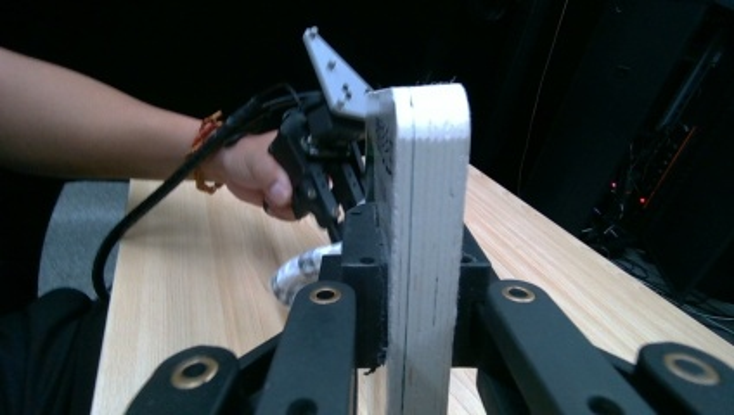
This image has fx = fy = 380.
[request] For this image, determine the depth of the surface at column 639, row 56.
[reply] 130.5cm, roughly.
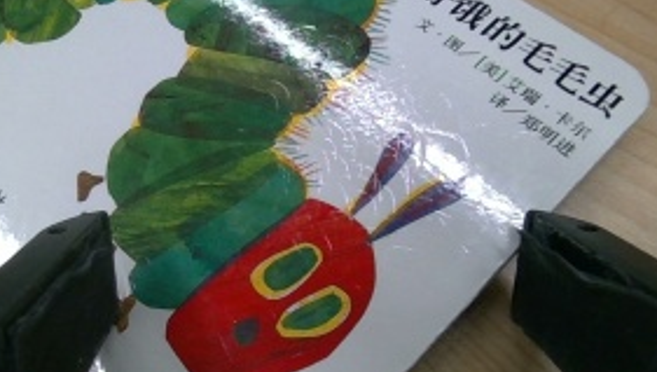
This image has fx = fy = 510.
[request] For this image, determine the depth of the surface at column 393, row 230.
[reply] 9.8cm, roughly.
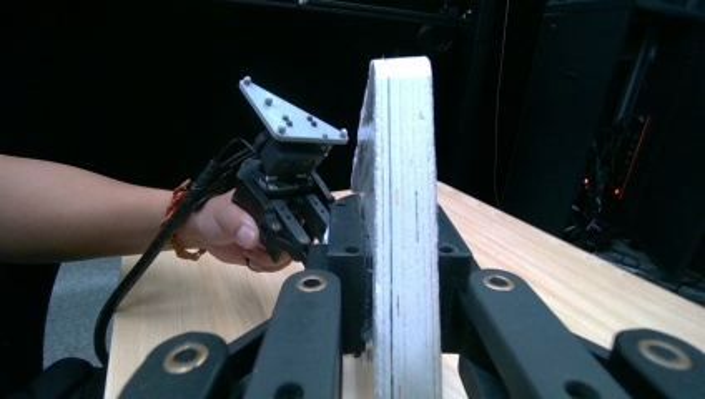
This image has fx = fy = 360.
[request] For this image, determine the depth of the surface at column 394, row 27.
[reply] 137.0cm, roughly.
